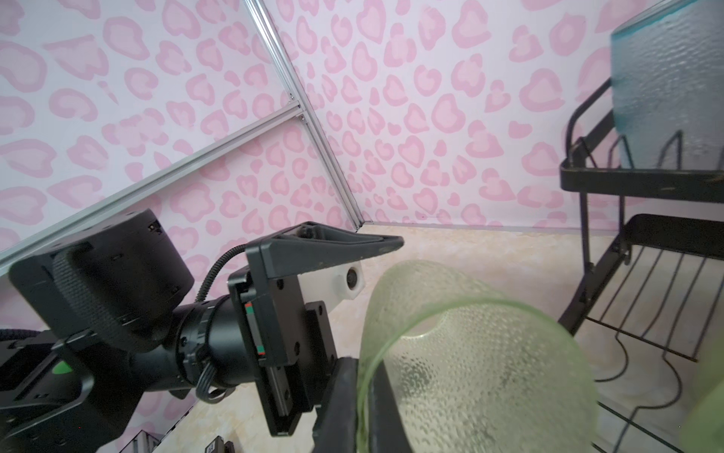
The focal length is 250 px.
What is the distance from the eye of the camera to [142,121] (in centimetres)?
53.3

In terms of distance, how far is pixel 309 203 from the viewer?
0.80 metres

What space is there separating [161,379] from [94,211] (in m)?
0.48

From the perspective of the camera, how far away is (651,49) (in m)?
0.18

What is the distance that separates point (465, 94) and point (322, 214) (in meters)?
0.52

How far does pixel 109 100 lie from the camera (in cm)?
49.8

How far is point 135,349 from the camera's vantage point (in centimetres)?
15.5

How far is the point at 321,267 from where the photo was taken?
0.14 m

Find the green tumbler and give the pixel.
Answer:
[482,376]

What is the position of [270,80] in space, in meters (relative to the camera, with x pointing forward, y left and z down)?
(0.697, 0.244, -0.377)

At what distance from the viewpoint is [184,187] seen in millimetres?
585

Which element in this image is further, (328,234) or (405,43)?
(405,43)

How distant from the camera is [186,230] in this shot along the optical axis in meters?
0.59

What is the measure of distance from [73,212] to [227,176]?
11.09 inches

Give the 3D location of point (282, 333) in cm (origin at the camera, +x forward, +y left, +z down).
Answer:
(14.4, 4.4, 5.6)

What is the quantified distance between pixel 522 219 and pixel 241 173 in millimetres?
679

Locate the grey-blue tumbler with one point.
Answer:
(666,86)

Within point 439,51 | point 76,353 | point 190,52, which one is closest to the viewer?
point 76,353

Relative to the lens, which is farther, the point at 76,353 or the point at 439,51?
the point at 439,51
